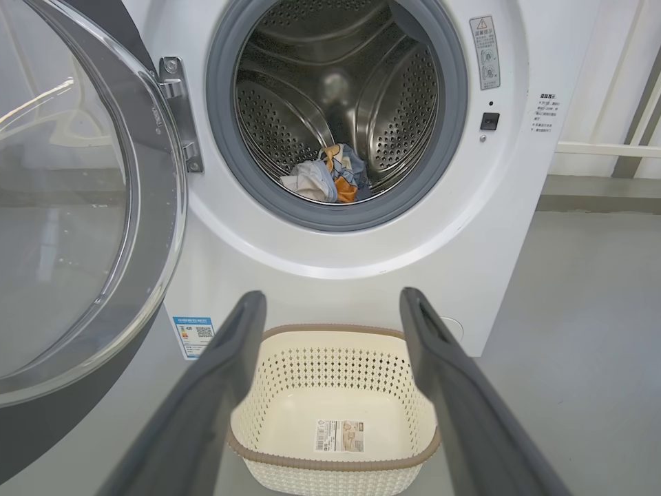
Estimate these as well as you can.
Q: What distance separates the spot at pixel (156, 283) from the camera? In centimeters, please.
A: 28.4
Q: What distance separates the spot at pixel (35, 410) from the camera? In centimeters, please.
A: 25.8
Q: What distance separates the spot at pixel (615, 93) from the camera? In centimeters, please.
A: 115.2
